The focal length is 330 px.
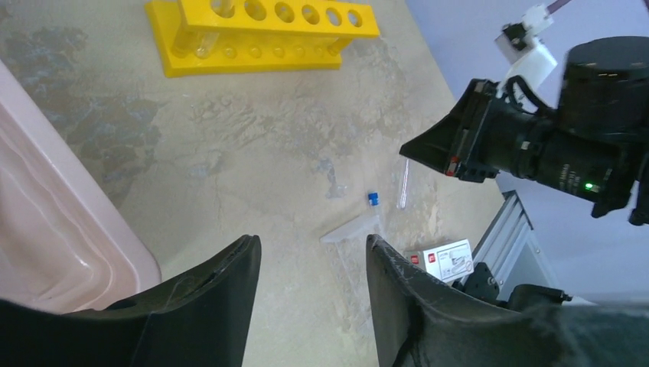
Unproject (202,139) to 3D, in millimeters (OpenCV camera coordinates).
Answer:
(-134, -50, 346)

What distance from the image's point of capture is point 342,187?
44.1 centimetres

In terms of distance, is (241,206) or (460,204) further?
(460,204)

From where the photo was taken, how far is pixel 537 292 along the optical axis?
436 millimetres

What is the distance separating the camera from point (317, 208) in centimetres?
41.4

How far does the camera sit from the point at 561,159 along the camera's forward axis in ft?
0.861

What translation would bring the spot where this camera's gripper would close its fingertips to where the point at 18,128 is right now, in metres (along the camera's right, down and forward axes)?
(-0.139, -0.053, 0.006)

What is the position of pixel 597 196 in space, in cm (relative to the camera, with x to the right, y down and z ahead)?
(20.7, 0.8, 25.1)

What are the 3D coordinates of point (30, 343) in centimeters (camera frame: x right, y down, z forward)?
(-3.5, 1.9, 3.9)

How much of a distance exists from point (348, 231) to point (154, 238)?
23.0 cm

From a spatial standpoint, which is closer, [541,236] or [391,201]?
[391,201]

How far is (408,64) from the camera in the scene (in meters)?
0.566

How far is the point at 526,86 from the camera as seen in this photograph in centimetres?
30.6

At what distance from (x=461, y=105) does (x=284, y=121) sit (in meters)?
0.205

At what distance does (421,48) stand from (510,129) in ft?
1.186

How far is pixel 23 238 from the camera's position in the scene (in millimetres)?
250

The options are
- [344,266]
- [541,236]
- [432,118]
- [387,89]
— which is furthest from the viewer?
[541,236]

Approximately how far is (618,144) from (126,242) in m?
0.321

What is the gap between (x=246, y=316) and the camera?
4.90 inches

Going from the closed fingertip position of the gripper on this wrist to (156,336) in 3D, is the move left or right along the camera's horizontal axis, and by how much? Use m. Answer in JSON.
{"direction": "left", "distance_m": 0.024}

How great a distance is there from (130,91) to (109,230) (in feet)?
0.667

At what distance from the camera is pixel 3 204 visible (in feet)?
0.811

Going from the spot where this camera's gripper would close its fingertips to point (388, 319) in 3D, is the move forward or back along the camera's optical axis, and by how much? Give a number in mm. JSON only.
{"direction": "back", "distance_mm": 48}

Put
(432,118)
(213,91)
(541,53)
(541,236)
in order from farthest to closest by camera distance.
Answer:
(541,236), (432,118), (213,91), (541,53)

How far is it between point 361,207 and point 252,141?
0.173 m

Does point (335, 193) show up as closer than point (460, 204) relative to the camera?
Yes

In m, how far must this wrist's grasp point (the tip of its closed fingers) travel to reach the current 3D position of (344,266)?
0.285
